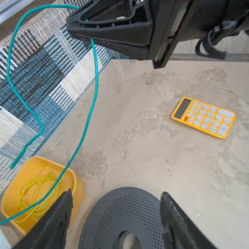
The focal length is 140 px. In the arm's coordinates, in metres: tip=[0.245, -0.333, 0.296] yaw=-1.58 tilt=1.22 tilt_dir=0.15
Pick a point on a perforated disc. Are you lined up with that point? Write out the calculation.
Perforated disc: at (118, 206)
Where the gripper would land if it went straight down: (166, 234)
Offset right in the image ~ -0.077 m
Offset up in the image ~ 0.042 m
Image right, in the arm's axes = (cos(yaw), sin(yaw)) = (cos(-1.58), sin(-1.58)) = (-0.009, -1.000)
Image up, in the arm's axes = (-sin(yaw), cos(yaw)) = (1.000, -0.009)
Move = offset right * image right + offset up * image up = -0.077 * (-0.009, -1.000) + 0.042 * (1.000, -0.009) = (0.043, 0.077) m
Goal = tip + move = (0.245, -0.333) + (0.043, 0.077) = (0.288, -0.256) m
Length of the move = sqrt(0.043**2 + 0.077**2) = 0.088 m
Lined up (within 0.02 m)? 0.088 >= 0.02, so no
